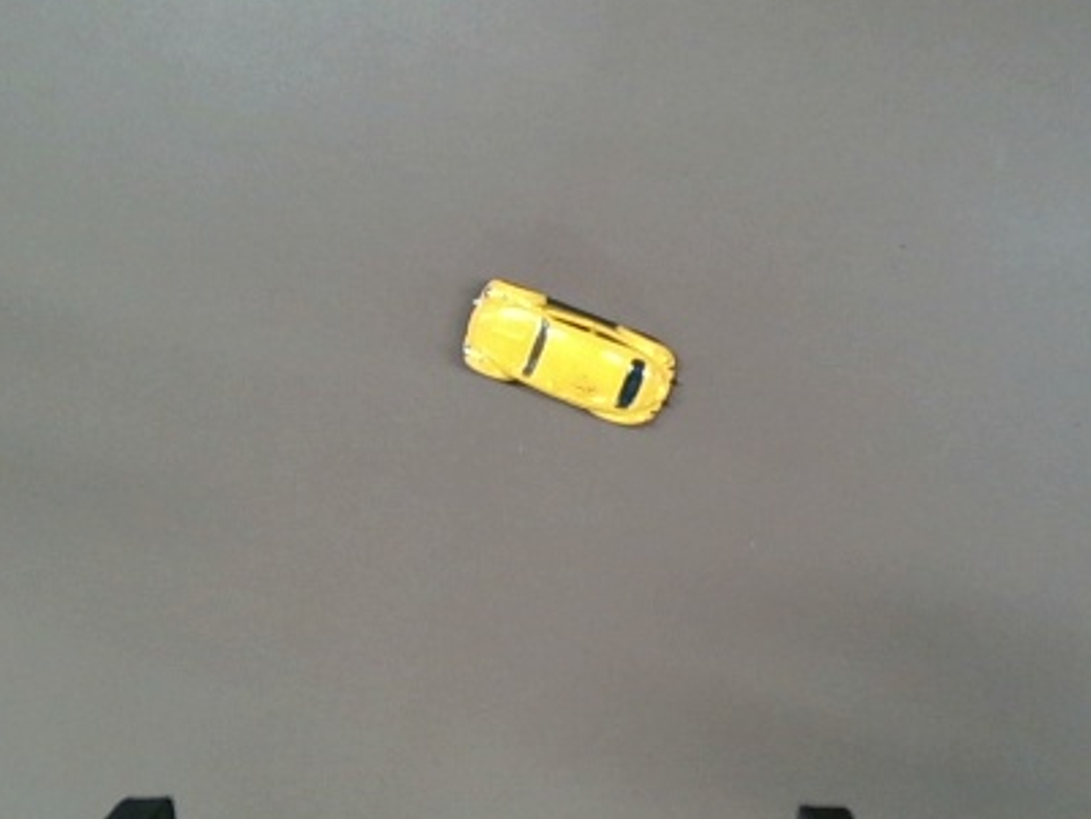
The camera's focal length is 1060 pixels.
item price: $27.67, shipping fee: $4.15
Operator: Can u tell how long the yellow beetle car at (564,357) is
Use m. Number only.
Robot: 0.108
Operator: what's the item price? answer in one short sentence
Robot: the item price is $27.67.
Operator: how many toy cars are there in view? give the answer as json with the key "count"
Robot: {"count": 1}
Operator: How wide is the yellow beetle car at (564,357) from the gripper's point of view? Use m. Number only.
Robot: 0.045
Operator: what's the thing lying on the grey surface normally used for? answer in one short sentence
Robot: it's normally used for playing with or collecting.
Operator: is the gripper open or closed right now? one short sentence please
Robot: the gripper looks open, with its two tips wide apart.
